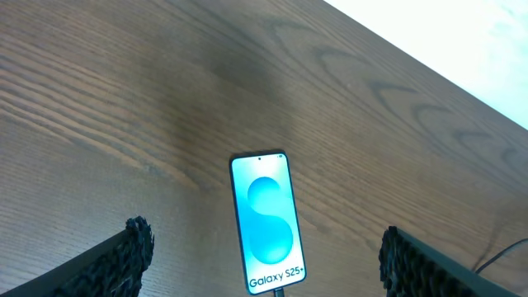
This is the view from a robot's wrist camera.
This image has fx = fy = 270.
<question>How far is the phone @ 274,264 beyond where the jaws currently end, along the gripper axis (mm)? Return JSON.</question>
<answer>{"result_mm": 149}</answer>
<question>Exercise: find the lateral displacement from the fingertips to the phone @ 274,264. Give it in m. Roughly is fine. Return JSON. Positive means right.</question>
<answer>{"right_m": 0.01}</answer>
